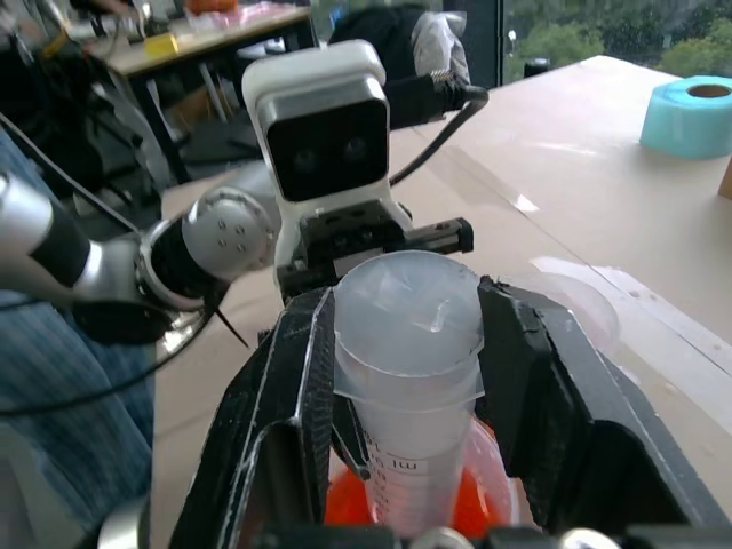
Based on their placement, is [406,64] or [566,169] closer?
[566,169]

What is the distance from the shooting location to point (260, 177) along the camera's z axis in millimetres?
277

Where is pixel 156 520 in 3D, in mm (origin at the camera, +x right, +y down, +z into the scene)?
(-130, 155, 288)

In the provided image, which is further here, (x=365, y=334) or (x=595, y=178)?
(x=595, y=178)

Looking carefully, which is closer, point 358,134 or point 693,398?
point 358,134

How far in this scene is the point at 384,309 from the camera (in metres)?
0.110

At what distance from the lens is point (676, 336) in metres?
0.314

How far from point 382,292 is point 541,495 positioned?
0.058 metres

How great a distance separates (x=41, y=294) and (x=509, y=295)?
31.6 cm

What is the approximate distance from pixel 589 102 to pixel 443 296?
0.649m

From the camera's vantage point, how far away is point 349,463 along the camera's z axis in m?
0.124

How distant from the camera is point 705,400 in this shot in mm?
278

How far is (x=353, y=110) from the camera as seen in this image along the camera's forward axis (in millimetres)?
146

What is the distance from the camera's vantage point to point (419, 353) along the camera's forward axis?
10.1 cm

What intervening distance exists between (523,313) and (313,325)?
36 millimetres

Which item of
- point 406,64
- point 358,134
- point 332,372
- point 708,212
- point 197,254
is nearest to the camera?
point 332,372

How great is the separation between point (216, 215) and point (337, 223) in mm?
117

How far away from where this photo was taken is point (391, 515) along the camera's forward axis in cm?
15.1

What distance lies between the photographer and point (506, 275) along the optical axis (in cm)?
39.6

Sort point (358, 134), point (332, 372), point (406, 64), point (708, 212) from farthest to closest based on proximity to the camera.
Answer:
point (406, 64)
point (708, 212)
point (358, 134)
point (332, 372)

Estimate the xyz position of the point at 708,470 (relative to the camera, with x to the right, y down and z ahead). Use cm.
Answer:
(19.5, 10.7, 25.0)

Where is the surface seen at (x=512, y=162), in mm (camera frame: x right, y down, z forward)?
(184, -138, 539)

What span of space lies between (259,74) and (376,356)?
100 millimetres
